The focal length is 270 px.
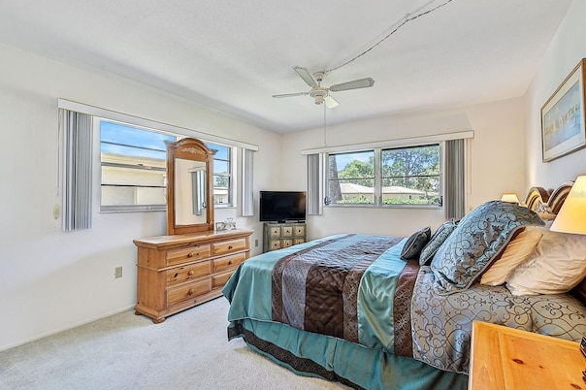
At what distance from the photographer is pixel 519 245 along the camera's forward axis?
148 centimetres

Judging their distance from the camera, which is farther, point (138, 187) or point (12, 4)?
point (138, 187)

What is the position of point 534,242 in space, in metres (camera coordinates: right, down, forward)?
(1.29, 0.25, 1.47)

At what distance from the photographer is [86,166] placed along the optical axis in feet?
9.15

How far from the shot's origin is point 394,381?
1.64 m

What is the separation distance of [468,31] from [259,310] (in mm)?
2748

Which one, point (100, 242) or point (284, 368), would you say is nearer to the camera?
point (284, 368)

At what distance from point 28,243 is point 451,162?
496cm

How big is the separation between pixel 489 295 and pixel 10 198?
3617mm

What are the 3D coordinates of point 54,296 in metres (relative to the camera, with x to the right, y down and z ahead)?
(-2.24, 0.95, 2.60)

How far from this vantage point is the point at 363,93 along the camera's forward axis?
3.45 m

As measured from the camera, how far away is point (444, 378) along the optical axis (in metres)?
1.53

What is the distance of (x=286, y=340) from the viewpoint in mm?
2059

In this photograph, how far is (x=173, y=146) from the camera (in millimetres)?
3456

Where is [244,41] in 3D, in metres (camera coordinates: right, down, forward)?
(-0.40, -1.27, 2.27)

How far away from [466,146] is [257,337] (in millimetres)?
3694

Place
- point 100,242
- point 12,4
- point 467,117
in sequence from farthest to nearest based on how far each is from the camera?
point 467,117 > point 100,242 > point 12,4

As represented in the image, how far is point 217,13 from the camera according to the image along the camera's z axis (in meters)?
1.93

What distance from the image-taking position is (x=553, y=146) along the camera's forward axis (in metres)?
2.25

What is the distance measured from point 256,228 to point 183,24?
3.52 meters

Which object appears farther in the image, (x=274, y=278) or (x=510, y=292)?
(x=274, y=278)

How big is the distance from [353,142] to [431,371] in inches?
149

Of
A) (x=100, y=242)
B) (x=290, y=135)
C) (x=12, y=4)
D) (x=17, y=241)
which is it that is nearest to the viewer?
(x=12, y=4)
